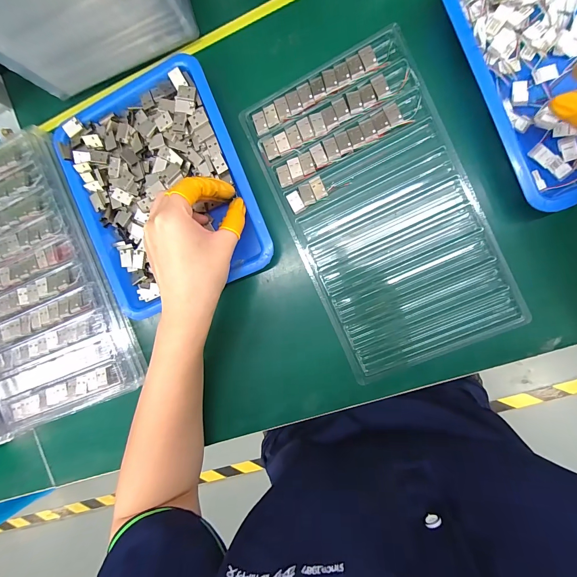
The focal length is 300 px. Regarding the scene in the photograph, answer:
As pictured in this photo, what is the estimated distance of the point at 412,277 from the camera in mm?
291

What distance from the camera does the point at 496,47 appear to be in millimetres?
249

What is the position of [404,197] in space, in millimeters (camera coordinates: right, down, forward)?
(110, -86, 283)

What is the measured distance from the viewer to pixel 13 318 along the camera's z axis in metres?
0.325

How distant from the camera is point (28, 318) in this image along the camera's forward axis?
32.5cm

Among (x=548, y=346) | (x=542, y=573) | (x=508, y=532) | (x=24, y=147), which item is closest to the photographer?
(x=542, y=573)

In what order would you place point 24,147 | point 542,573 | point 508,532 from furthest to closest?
point 24,147 → point 508,532 → point 542,573

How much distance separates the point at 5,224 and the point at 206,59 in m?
0.273

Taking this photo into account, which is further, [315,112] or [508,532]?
[315,112]

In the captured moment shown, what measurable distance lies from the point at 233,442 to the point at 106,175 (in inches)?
46.61

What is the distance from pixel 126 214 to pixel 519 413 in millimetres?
1192

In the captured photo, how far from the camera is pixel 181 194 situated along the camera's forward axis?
23.6 cm

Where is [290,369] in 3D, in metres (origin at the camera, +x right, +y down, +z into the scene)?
(0.002, 0.086, 0.316)

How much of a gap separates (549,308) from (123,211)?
1.391ft

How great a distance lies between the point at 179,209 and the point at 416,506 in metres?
0.274

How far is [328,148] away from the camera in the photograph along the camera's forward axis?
28.1 centimetres

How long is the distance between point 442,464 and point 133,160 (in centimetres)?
40.0

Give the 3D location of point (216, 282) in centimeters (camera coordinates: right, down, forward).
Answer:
(-6.0, -0.5, 24.8)

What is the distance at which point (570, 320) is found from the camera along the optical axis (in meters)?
0.268

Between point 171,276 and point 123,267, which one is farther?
point 123,267

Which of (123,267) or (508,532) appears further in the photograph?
(123,267)

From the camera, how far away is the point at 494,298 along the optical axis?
0.271 m

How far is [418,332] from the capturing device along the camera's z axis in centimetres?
29.1
